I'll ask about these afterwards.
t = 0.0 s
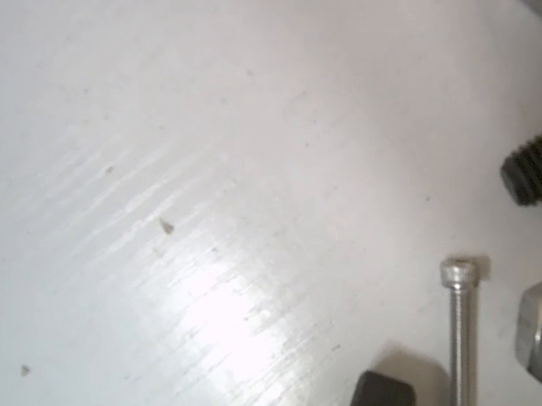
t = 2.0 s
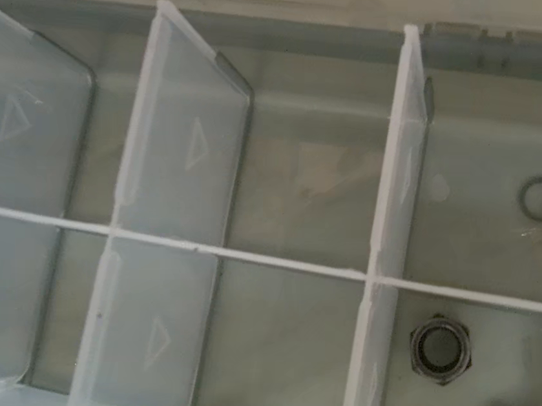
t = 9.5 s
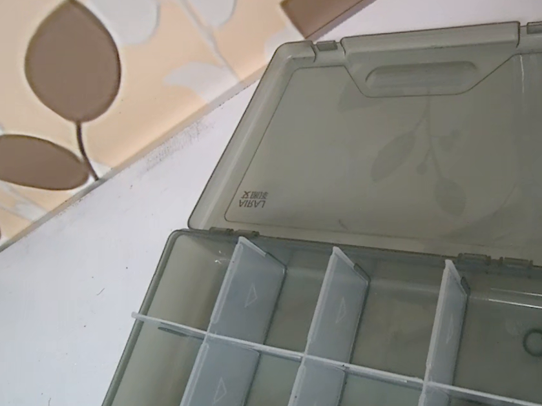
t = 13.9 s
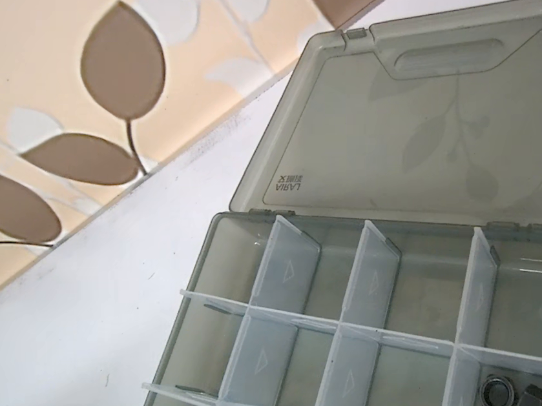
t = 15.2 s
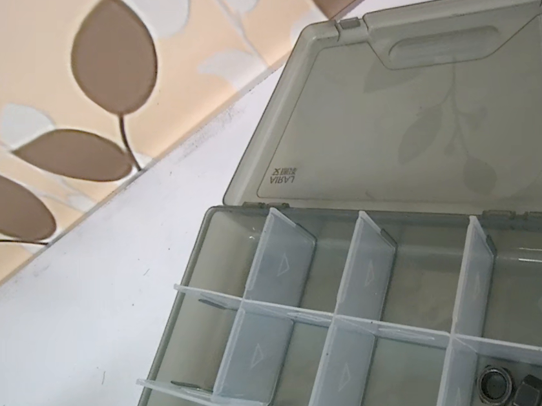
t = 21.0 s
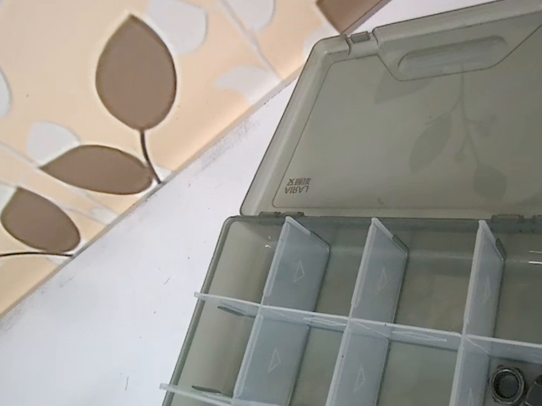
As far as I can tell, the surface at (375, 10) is 47.9 centimeters from the camera.
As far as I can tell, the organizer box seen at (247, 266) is 38.7 centimeters from the camera.
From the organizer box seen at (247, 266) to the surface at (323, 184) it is 9.2 centimeters.
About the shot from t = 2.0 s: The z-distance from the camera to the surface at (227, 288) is 17.9 centimeters.
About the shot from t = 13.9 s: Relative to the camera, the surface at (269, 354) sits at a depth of 31.0 centimeters.
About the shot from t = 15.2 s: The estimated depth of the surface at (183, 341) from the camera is 34.9 centimeters.
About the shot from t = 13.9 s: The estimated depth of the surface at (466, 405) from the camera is 21.3 centimeters.
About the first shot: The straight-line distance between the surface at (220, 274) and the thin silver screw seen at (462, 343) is 5.3 centimeters.
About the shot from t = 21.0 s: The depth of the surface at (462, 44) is 35.6 centimeters.
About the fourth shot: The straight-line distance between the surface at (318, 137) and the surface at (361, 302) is 17.6 centimeters.
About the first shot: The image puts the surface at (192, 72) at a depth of 10.3 centimeters.
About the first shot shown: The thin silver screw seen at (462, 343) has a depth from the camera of 8.0 centimeters.
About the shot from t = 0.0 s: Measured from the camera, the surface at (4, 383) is 11.3 centimeters away.
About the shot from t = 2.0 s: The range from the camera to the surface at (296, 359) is 16.2 centimeters.
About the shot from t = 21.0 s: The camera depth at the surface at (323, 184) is 37.8 centimeters.
